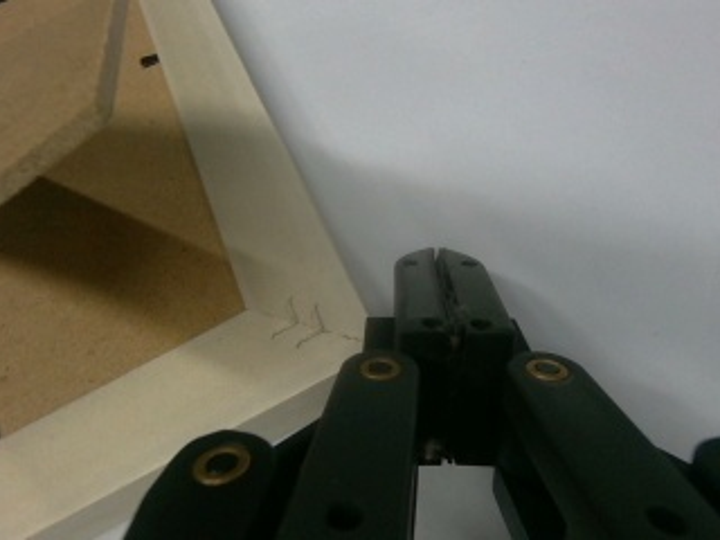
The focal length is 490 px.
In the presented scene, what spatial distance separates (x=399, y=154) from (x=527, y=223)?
1.70 inches

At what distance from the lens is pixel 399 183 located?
0.452 ft

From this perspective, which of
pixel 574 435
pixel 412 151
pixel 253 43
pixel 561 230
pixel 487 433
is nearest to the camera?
pixel 574 435

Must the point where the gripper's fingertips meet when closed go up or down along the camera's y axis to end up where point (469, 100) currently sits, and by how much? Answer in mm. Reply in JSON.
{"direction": "up", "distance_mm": 58}

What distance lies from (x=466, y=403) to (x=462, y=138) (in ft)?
0.284

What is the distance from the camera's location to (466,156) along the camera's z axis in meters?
0.136

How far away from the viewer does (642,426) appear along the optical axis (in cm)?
9.6

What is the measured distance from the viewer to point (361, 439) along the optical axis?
0.059 m

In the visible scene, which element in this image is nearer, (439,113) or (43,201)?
(439,113)

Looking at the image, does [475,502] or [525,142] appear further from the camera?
[525,142]

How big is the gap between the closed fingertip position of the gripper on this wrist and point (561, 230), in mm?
40

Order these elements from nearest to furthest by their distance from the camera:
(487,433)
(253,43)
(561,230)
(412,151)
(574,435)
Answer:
(574,435), (487,433), (561,230), (412,151), (253,43)

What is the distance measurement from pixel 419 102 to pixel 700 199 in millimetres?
81

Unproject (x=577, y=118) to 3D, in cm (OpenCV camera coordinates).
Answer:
(6.1, -4.3, 13.3)

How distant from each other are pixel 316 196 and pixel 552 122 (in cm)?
7.0

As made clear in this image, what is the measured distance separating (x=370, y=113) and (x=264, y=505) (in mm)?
124

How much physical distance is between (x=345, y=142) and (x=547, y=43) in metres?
0.070

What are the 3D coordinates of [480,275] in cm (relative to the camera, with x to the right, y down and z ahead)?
(2.3, 0.1, 9.3)

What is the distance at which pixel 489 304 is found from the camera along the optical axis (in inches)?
3.24

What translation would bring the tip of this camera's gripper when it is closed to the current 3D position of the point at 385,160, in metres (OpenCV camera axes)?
(-0.007, -0.038, 0.031)

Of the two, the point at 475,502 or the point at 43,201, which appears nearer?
the point at 475,502

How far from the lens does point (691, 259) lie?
108mm

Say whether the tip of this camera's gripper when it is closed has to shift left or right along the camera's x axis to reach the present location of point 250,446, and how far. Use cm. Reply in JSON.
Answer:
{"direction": "left", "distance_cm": 2.8}

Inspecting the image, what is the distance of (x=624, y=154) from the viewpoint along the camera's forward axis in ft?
0.409

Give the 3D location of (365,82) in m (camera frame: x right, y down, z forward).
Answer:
(0.002, -0.061, 0.159)

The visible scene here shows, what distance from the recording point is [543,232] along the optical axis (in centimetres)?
12.0

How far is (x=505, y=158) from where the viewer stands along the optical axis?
0.133 metres
